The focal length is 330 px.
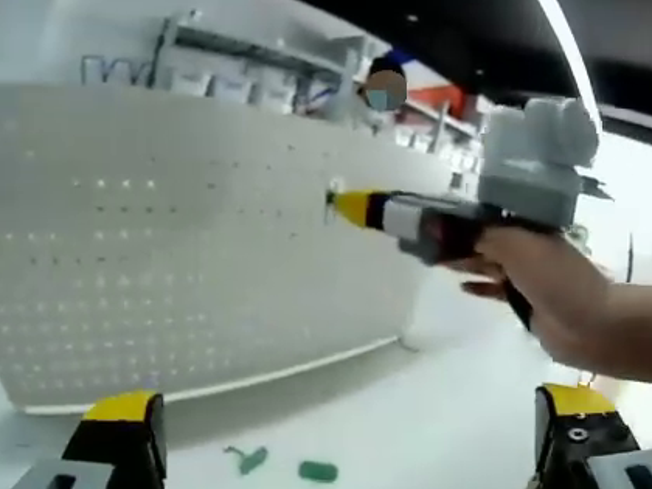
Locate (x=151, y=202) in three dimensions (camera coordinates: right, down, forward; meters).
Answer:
(-0.175, -0.041, 0.295)

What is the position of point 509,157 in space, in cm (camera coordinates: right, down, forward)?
(10.6, -5.0, 16.5)

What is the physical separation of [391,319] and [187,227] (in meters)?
0.431

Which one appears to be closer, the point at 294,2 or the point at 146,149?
the point at 146,149

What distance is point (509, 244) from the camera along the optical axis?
0.548 feet

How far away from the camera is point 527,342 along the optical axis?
70.7 centimetres

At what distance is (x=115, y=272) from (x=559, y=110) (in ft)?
1.288

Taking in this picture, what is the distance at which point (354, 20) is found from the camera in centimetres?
287.7

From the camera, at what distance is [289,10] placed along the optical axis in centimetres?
251.5

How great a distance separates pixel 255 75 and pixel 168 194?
108.10 inches

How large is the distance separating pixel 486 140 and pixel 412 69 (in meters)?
4.212

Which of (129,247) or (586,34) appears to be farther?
(586,34)

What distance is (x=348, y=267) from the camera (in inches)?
19.54

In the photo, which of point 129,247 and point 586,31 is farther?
point 586,31

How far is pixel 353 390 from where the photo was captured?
0.479 metres

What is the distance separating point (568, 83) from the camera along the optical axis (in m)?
3.101

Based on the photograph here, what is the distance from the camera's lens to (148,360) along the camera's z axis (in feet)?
1.124
